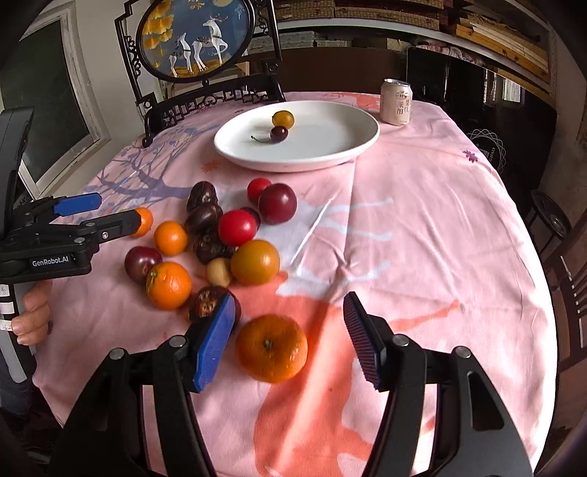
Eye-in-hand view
distance camera to pixel column 294, row 71 - 972 mm
lens-to-pixel column 252, row 345 distance - 118 mm
further back: pixel column 370, row 157 or pixel column 219, row 317 - pixel column 370, row 157
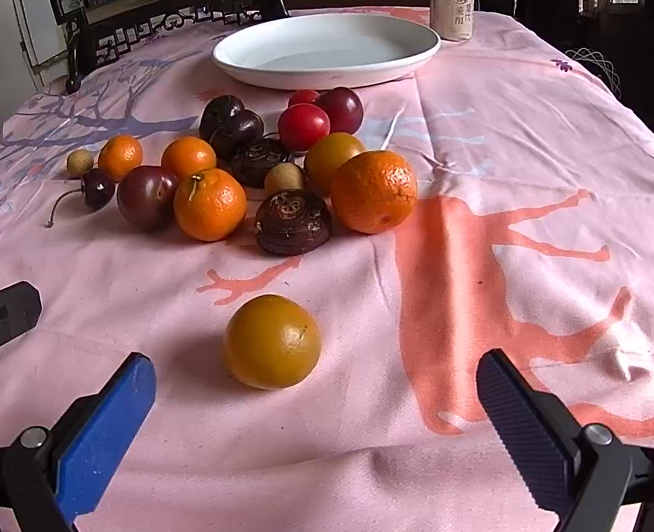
distance camera to pixel column 627, row 84 - 935 mm
lens-to-pixel column 546, row 101 distance - 313 mm
further back: pixel column 181, row 271 or pixel column 464, row 93 - pixel column 464, row 93
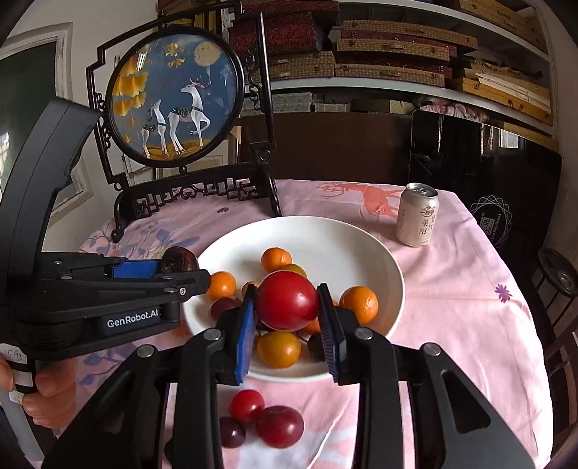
distance camera to pixel column 224, row 100 - 385 mm
lens-to-pixel column 340, row 401 distance - 161 mm
further back: pixel column 313, row 113 or pixel column 228, row 169 - pixel column 313, row 113
